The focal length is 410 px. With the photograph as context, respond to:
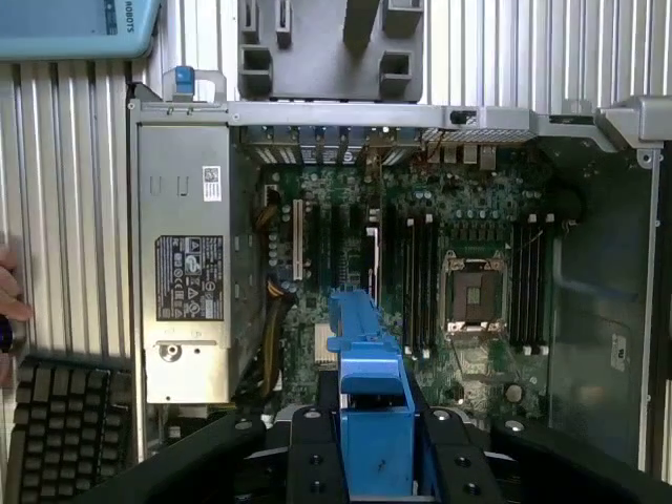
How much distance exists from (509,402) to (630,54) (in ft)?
1.410

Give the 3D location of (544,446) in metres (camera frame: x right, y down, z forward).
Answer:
(0.048, 0.044, 0.094)

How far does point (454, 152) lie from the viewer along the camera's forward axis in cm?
43.9

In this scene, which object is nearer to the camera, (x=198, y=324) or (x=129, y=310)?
(x=198, y=324)

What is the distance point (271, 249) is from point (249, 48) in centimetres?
20.6

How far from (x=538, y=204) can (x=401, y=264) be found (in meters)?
0.170

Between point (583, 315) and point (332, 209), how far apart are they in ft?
0.918

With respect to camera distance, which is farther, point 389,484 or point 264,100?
point 264,100

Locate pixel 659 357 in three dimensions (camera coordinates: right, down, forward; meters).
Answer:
(0.256, 0.080, 0.322)

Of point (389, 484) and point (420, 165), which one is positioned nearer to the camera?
point (389, 484)

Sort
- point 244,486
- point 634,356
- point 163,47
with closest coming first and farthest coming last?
point 244,486 → point 634,356 → point 163,47

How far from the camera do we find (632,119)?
1.026 feet

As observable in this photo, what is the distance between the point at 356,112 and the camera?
0.984ft

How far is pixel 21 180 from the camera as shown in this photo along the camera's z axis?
46.8 centimetres

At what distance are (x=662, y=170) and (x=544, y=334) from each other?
8.69 inches

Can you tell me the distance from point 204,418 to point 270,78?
349 mm

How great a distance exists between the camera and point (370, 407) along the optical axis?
120 mm

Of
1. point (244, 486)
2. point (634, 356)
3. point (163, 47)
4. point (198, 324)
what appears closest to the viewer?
point (244, 486)

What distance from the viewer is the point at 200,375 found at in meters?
0.314

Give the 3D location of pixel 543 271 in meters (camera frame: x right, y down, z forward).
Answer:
(0.236, 0.017, 0.467)

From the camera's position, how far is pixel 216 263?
308 mm

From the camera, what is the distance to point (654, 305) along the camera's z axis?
1.051 ft

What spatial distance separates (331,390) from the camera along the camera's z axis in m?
0.133
